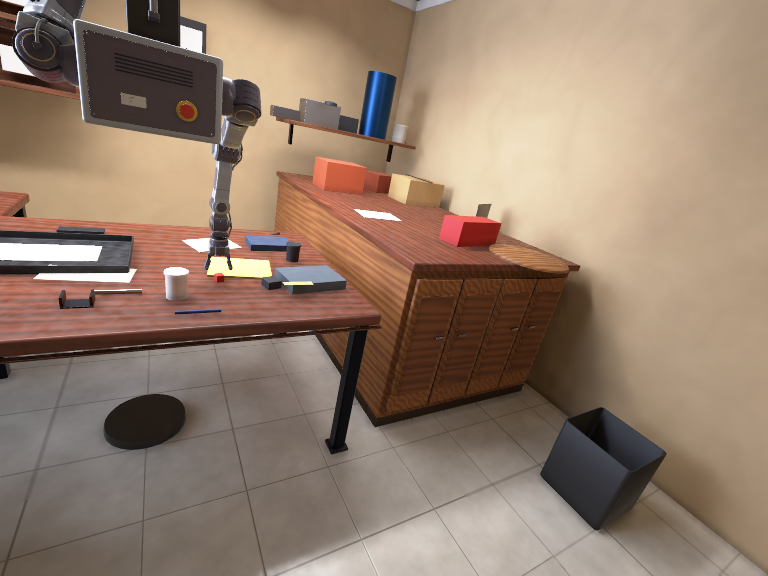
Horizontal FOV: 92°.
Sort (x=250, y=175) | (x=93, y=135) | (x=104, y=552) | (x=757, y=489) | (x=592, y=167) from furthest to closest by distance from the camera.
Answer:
(x=250, y=175) → (x=93, y=135) → (x=592, y=167) → (x=757, y=489) → (x=104, y=552)

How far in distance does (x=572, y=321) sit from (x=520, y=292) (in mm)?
579

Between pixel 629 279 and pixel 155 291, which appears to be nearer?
pixel 155 291

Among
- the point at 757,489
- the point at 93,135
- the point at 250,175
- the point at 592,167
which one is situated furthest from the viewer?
the point at 250,175

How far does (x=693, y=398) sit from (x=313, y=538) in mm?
1875

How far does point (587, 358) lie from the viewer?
2.262 meters

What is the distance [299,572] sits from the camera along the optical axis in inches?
49.41

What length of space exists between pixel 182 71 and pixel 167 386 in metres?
1.600

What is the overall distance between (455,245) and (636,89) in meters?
1.288

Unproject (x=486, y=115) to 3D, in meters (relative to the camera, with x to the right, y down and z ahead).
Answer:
(0.809, -1.361, 2.913)

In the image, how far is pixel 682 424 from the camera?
1.853 metres

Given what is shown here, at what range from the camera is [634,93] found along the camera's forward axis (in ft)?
6.577

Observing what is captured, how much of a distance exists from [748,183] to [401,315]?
64.36 inches

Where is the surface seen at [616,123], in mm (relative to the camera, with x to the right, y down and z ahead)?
(1315, -930, 2087)

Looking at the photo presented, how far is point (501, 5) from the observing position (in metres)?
2.761

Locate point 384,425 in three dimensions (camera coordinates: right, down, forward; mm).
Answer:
(3, 738, 1980)

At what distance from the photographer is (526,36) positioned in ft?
8.467

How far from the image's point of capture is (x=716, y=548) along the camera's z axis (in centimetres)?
167.4

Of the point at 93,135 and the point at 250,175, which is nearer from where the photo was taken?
the point at 93,135

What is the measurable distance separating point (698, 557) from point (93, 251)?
9.475ft

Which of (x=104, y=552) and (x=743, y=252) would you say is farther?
(x=743, y=252)

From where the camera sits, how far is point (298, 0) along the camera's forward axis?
3.170 metres

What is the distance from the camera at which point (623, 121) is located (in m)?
2.055
